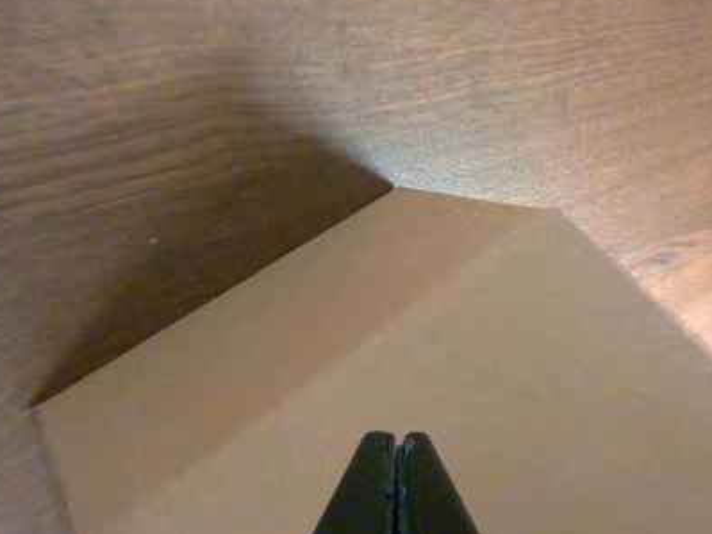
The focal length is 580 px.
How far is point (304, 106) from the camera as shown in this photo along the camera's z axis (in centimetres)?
26.7

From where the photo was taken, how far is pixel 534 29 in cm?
34.0

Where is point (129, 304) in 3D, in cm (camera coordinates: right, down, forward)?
(-9.1, 1.5, 24.3)

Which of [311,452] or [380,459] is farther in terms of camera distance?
[311,452]

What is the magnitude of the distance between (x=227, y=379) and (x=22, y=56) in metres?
0.131

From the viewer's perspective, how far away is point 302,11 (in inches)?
10.12

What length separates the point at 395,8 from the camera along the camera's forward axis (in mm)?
283

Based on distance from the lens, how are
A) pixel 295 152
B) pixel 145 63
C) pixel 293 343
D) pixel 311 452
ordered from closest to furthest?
pixel 311 452, pixel 293 343, pixel 145 63, pixel 295 152

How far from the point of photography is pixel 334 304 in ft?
0.713

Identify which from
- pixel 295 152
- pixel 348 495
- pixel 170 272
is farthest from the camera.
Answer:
pixel 295 152

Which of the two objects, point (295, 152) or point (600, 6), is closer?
point (295, 152)

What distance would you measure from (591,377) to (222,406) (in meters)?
0.116

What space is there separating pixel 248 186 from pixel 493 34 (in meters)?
0.170

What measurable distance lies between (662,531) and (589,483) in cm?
2.1

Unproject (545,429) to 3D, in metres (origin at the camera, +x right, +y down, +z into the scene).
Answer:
(0.056, 0.048, 0.168)

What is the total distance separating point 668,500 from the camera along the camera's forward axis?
0.495ft

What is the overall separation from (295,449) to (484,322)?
72 millimetres

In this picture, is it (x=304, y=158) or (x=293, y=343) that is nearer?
(x=293, y=343)

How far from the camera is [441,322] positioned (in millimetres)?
192

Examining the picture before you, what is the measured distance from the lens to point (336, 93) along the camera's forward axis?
0.901ft

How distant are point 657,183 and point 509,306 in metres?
0.337

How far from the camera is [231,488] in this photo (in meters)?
0.164

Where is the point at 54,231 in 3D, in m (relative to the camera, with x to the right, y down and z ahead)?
(-0.111, -0.013, 0.223)
